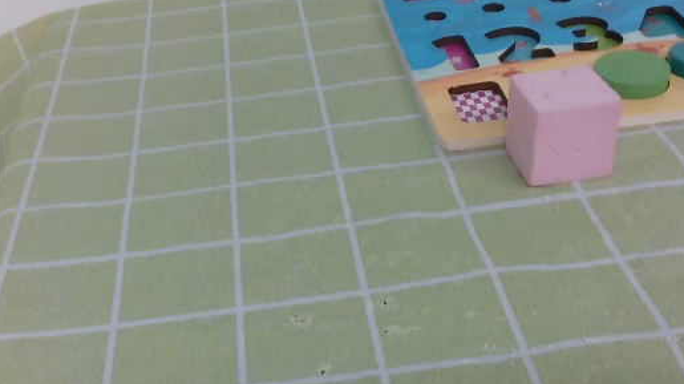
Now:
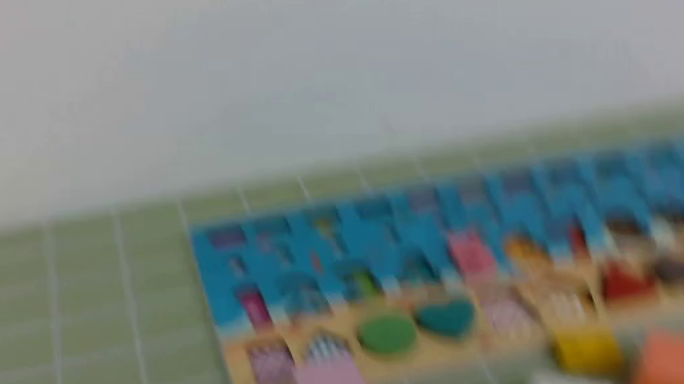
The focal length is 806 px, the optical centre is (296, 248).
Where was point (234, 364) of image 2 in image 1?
[432, 100]
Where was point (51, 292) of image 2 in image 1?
[223, 40]
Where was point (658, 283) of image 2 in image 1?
out of view
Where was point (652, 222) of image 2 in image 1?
out of view
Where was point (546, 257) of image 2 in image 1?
out of view
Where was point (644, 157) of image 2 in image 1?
out of view
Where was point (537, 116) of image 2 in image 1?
out of view
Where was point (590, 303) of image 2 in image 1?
out of view
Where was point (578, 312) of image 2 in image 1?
out of view
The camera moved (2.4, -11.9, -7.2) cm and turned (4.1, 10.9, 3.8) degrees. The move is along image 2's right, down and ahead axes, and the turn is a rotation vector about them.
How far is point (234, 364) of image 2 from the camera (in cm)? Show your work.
In image 1: (432, 100)
Lens distortion: small
With the camera's turn undone = (432, 100) rotated by (-4.1, -10.9, -3.8) degrees = (269, 157)
Disparity in y = 157 − 364 = -207 px
Pixels from centre = 157 − 248 = -91 px
Depth = (focal length × move down − pixels from centre × move ahead) ÷ disparity = (806 × (-11.9) − (-91) × (-7.2)) ÷ (-207) = (-9591.4 − 655.2) ÷ (-207) = -10246.6 ÷ (-207) = 49.5 cm
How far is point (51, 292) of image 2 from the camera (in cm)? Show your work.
In image 1: (223, 40)
Lens distortion: small
With the camera's turn undone = (223, 40) rotated by (-4.1, -10.9, -3.8) degrees = (54, 105)
Disparity in y = 105 − 292 = -187 px
Pixels from centre = 105 − 248 = -143 px
Depth = (focal length × move down − pixels from centre × move ahead) ÷ disparity = (806 × (-11.9) − (-143) × (-7.2)) ÷ (-187) = (-9591.4 − 1029.6) ÷ (-187) = -10621 ÷ (-187) = 56.8 cm
